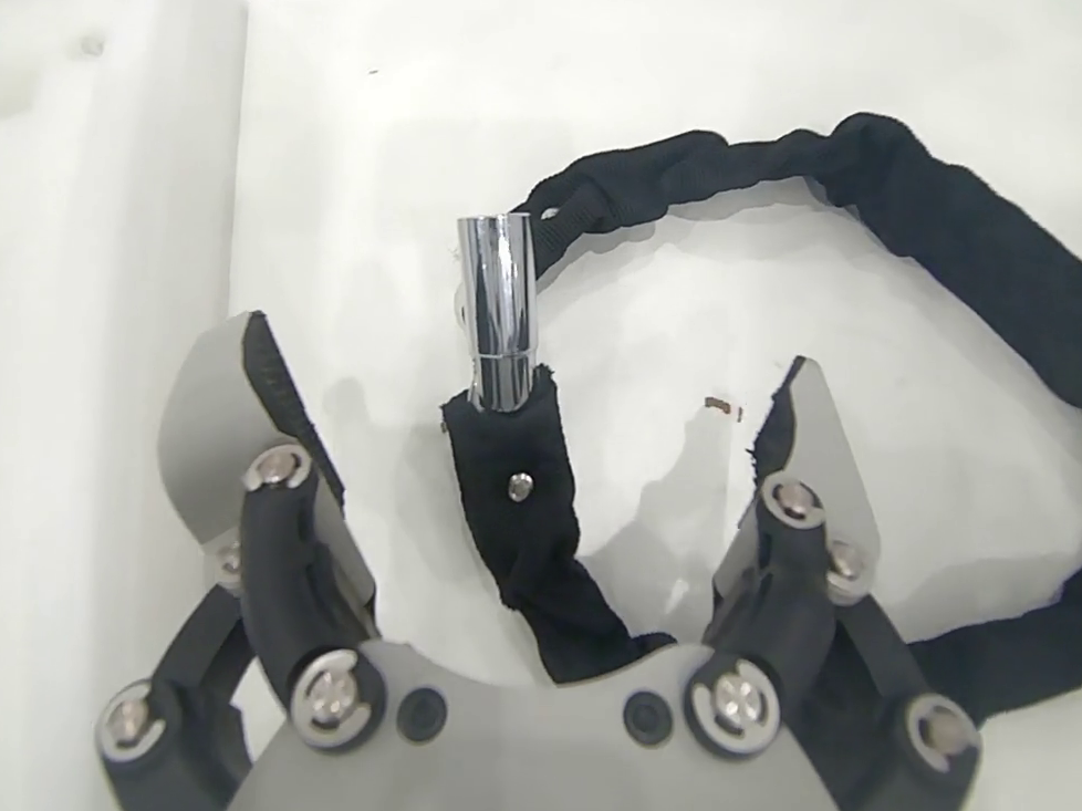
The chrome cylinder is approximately 0.018 m in width.
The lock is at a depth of 0.140 m.
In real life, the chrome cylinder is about 0.047 m long.
